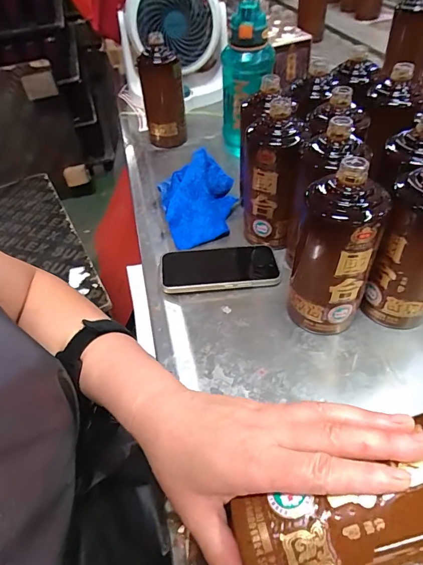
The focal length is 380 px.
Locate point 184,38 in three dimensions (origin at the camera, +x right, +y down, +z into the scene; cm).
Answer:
(-5.7, -52.0, 80.2)

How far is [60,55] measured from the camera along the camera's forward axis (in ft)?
5.184

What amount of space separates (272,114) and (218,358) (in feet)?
0.965

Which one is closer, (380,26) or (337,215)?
(337,215)

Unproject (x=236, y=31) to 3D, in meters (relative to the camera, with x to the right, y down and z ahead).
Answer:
(0.041, -0.417, 0.625)

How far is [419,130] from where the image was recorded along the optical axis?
406mm

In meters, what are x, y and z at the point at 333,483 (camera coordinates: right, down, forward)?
(0.067, 0.110, 0.206)

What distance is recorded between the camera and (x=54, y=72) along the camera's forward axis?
159.4 cm

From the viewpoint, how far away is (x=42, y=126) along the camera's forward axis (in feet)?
5.565

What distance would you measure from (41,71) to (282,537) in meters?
1.822

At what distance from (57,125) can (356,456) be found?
190.5 centimetres

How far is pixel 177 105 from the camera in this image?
0.727 meters

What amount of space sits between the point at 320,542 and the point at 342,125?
0.374 meters

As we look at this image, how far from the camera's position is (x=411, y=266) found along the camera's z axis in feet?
1.240

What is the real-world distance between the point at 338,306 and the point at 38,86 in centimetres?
159.3

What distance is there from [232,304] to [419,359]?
22.1 centimetres

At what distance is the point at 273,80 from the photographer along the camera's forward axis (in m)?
0.483

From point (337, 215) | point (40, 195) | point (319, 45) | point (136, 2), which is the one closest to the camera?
point (337, 215)

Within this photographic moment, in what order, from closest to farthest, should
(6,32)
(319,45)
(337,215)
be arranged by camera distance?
(337,215) < (319,45) < (6,32)

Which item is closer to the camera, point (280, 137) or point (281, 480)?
point (281, 480)

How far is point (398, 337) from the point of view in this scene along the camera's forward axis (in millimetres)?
434

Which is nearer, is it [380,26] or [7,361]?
[7,361]

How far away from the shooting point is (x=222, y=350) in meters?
0.431
